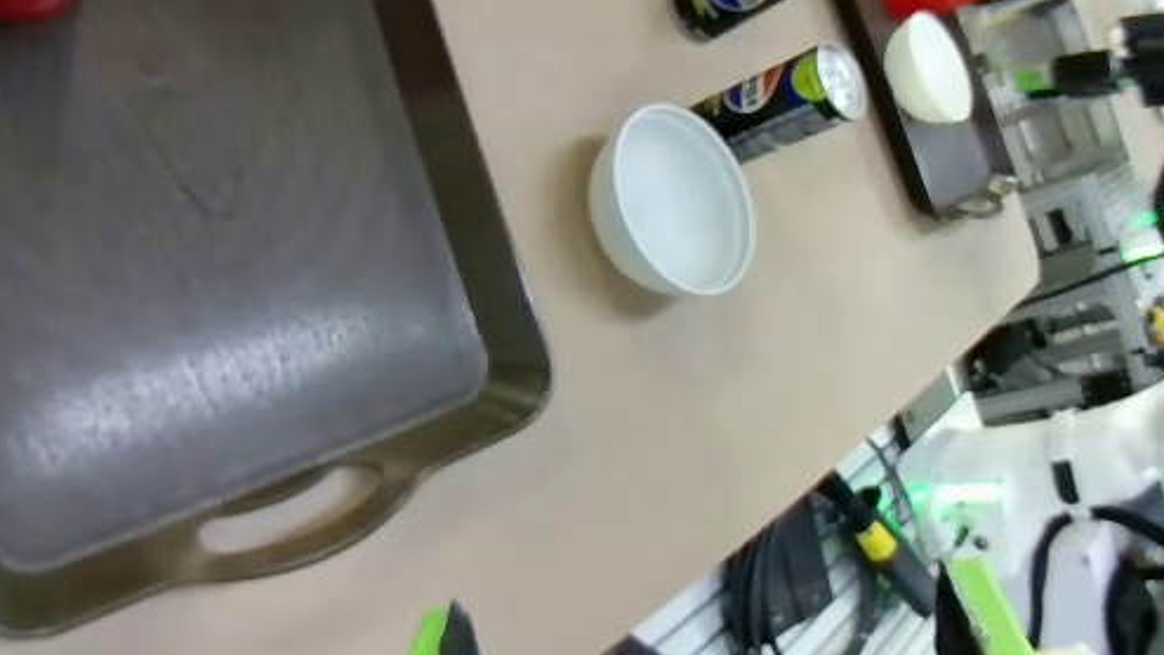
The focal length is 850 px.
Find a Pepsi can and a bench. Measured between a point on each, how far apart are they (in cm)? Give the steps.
Pepsi can: at (783, 95), depth ~ 50.6 cm
Bench: at (623, 378), depth ~ 49.3 cm
Gap across the image ~ 19.4 cm
Depth gap = 50.6 - 49.3 = 1.3 cm
Total distance = sqrt(gap across the image**2 + depth gap**2) = sqrt(19.4**2 + 1.3**2) = 19.4 cm
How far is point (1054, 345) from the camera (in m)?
2.633
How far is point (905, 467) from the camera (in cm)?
99.7
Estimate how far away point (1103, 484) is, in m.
0.861
